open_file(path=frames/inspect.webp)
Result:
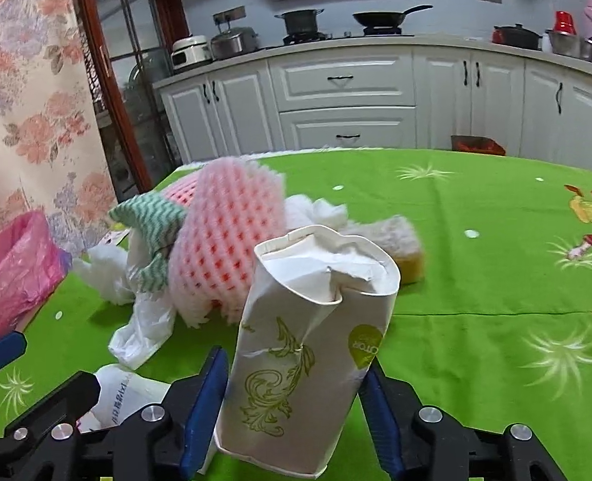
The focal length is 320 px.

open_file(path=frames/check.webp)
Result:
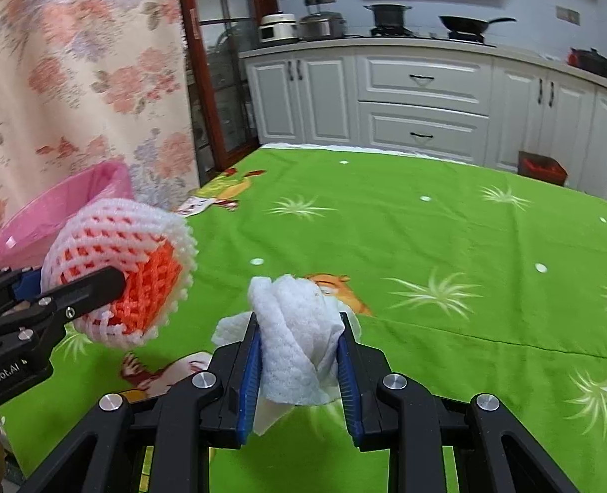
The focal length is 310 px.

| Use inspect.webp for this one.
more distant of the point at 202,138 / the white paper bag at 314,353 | The point at 202,138 |
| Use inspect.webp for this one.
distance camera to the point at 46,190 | 52 centimeters |
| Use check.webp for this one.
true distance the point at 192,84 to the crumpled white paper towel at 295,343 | 211 centimeters |
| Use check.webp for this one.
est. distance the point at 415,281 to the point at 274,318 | 17 centimeters |
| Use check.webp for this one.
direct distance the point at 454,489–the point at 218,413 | 14 centimeters |
